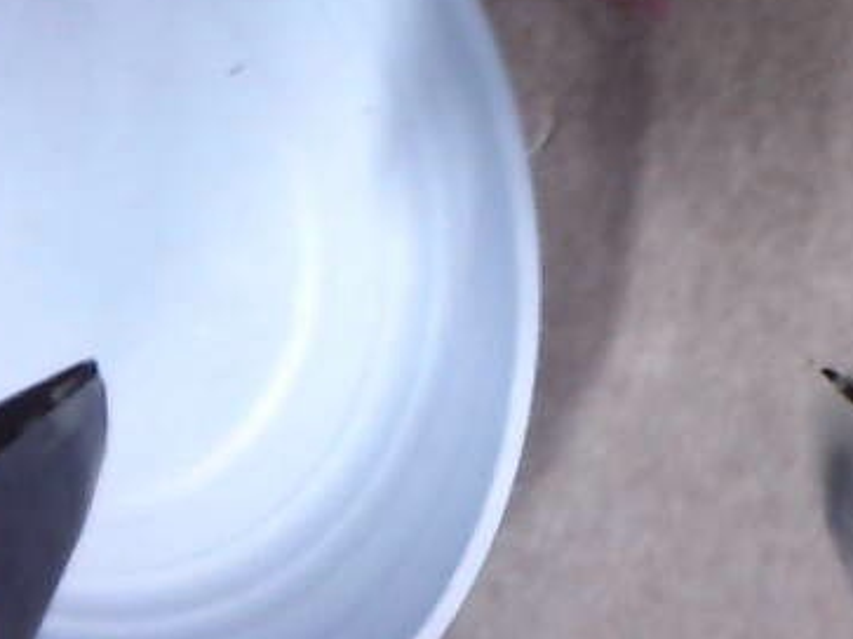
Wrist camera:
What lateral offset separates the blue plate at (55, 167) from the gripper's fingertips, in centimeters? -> Estimate: 7.7 centimeters left.
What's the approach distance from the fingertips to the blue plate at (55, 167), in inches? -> Looks like 2.7 inches.
